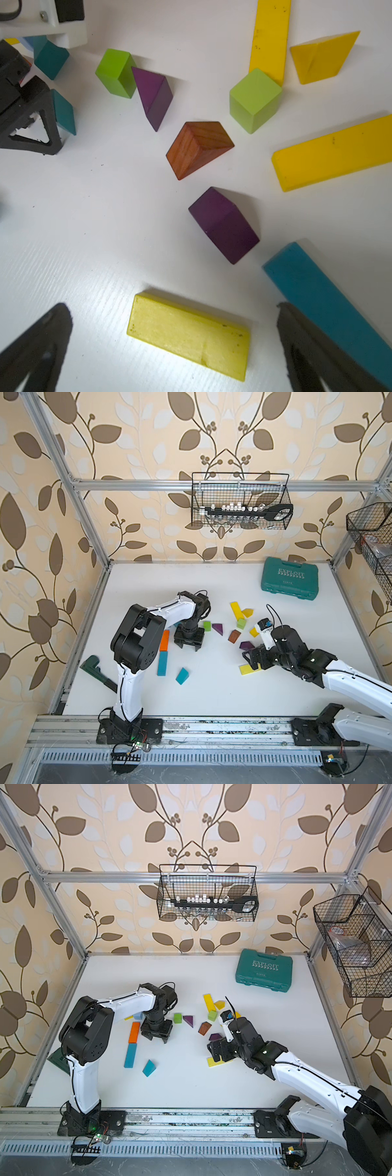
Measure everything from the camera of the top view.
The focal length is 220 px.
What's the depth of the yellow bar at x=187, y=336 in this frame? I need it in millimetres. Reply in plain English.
Seen from the camera, the yellow bar at x=187, y=336 lies at a depth of 161 mm.

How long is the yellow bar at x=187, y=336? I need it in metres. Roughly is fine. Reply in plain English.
Measured end to end, the yellow bar at x=187, y=336 is approximately 0.09 m.

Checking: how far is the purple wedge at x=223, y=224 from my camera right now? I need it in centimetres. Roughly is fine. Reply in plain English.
Seen from the camera, the purple wedge at x=223, y=224 lies at a depth of 16 cm.

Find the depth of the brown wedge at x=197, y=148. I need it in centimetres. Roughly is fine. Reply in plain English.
The brown wedge at x=197, y=148 sits 18 cm from the camera.

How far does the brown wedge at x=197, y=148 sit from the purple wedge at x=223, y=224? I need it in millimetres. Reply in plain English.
The brown wedge at x=197, y=148 lies at a distance from the purple wedge at x=223, y=224 of about 60 mm.

